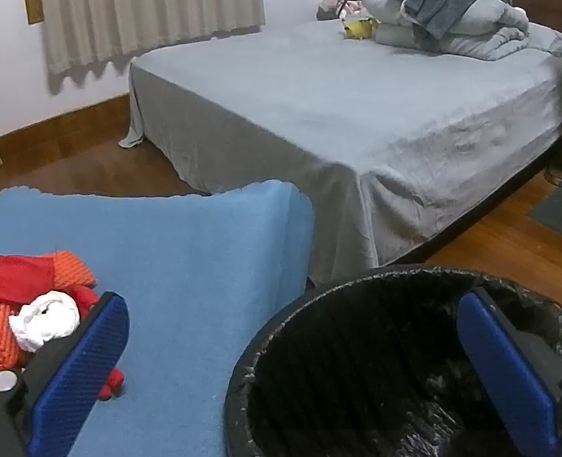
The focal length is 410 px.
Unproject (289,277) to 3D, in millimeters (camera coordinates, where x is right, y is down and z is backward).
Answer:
(11, 65, -538)

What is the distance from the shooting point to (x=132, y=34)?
89.81 inches

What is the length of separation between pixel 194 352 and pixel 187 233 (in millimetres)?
215

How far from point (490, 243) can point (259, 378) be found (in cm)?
114.5

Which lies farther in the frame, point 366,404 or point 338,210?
point 338,210

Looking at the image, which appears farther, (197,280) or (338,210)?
(338,210)

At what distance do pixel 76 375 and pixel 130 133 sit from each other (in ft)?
7.71

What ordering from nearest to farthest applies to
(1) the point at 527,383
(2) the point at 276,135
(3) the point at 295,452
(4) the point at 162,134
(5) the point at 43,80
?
(1) the point at 527,383 → (3) the point at 295,452 → (2) the point at 276,135 → (4) the point at 162,134 → (5) the point at 43,80

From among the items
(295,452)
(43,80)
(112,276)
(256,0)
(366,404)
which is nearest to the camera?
(295,452)

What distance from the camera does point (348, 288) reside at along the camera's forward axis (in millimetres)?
444

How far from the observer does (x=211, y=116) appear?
1.33 m

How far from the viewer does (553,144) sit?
5.029 ft

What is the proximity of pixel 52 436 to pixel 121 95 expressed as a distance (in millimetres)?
2771

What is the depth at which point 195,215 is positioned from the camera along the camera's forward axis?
0.61 m

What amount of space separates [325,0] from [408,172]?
8.956 feet

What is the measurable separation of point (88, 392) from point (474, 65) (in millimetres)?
1681

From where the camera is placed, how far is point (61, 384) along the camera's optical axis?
0.267ft

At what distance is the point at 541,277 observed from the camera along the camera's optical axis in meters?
1.08

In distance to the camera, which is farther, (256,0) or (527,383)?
(256,0)

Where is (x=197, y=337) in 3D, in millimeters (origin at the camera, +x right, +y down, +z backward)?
(-88, 116, -416)

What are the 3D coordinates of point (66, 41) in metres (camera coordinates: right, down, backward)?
(-1.343, -1.104, -2.067)

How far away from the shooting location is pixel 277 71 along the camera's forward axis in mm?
1435

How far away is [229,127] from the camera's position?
122.9 cm
